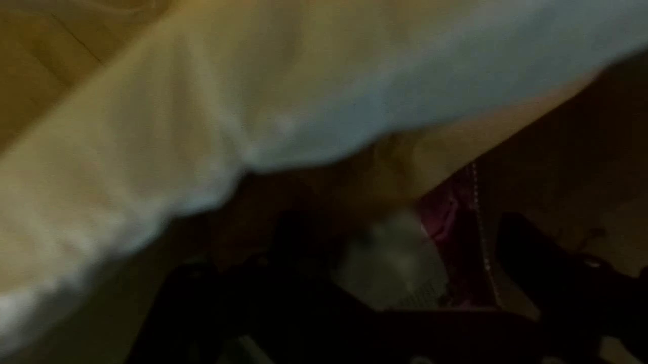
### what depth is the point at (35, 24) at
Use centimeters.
The point at (35, 24) sits about 21.9 centimeters away.

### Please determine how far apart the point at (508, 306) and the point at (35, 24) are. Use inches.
Somewhere around 11.7 inches.

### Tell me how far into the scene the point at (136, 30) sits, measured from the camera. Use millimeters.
Its depth is about 221 millimeters.

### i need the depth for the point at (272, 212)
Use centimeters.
Somewhere near 15.6 centimeters.

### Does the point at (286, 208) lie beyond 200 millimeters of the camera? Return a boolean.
false

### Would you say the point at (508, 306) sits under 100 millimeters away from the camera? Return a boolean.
false

